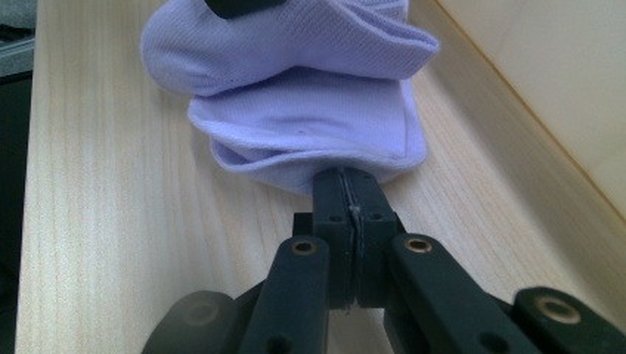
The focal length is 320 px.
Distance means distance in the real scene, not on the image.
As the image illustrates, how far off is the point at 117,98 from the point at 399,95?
4.77 inches

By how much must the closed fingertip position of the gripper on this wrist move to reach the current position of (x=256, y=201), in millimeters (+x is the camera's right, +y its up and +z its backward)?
(-29, 0, -6)

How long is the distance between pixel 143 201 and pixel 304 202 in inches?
2.40

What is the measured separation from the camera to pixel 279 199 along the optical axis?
0.386 feet

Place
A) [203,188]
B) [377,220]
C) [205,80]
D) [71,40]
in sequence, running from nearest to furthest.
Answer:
1. [377,220]
2. [205,80]
3. [203,188]
4. [71,40]

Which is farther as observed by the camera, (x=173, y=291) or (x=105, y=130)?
(x=105, y=130)

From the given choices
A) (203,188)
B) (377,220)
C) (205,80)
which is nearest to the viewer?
(377,220)

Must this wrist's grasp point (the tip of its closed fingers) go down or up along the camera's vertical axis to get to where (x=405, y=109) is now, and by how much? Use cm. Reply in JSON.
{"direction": "up", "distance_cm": 3.2}

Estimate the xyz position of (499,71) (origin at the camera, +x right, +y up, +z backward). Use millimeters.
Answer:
(80, 45, -136)

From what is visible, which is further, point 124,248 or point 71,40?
point 71,40

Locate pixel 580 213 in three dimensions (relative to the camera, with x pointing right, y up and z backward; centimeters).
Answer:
(9.4, -1.2, -11.1)

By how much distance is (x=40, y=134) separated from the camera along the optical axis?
13.4 cm

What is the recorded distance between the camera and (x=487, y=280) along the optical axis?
0.336ft

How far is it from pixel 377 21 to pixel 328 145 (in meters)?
0.037

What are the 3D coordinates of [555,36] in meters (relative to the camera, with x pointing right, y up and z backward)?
(0.081, 0.047, -0.105)

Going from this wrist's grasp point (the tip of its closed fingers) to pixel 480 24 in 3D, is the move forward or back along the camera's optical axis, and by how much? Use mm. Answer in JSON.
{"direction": "forward", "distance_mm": 24}

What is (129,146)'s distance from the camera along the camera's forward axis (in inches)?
5.13

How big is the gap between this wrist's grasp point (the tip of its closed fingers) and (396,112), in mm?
36

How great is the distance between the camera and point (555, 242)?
0.351ft

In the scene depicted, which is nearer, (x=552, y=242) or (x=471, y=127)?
(x=552, y=242)

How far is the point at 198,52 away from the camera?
10.0cm

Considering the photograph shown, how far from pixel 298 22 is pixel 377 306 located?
7.9 centimetres

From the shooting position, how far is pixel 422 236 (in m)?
0.069

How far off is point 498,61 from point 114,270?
0.169 meters

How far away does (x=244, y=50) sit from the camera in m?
0.099

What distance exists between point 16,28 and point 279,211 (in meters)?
1.440

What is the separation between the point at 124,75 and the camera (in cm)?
14.8
